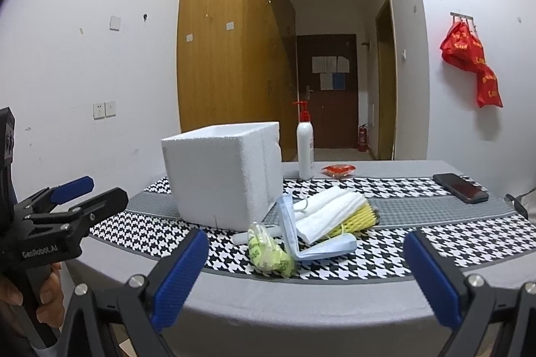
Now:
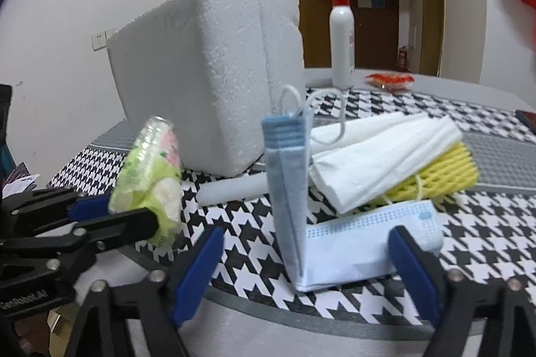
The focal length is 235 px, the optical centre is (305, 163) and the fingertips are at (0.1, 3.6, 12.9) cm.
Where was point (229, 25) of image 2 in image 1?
[251, 154]
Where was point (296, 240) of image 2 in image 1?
[293, 255]
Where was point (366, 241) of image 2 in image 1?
[320, 252]
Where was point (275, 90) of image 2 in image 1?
[269, 185]
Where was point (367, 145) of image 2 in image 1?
[318, 213]
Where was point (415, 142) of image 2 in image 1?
[341, 208]
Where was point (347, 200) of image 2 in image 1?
[311, 239]
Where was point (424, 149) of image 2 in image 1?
[345, 210]
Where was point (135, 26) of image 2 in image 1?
[192, 143]
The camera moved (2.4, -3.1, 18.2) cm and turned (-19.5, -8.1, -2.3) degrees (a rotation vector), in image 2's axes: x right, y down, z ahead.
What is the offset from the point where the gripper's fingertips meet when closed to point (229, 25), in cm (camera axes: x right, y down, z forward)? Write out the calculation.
Same point in image 1: (251, 154)
Lens distortion: too large to triangulate
Depth: about 13.5 cm
Right of the camera: about -5.3 cm
Down from the camera: about -9.6 cm
From the fingertips = (right, down, depth) - fingertips = (-5.3, -9.6, 13.5) - (0.1, 3.6, 12.9) = (-5.4, -13.2, 0.6) cm
Between the fingers? no
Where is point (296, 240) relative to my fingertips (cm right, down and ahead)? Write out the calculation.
Same point in image 1: (293, 255)
Lens distortion: too large to triangulate
Depth: about 9.7 cm
Right of the camera = (x - centre x) * depth / focal length = (296 - 305) * 9.7 / 235 = -0.4 cm
Down from the camera = (y - centre y) * depth / focal length = (240 - 163) * 9.7 / 235 = 3.2 cm
From the fingertips = (right, down, depth) - fingertips = (-0.4, 3.2, 9.7) - (0.1, 3.6, 12.9) = (-0.5, -0.4, -3.2) cm
Between the fingers? maybe
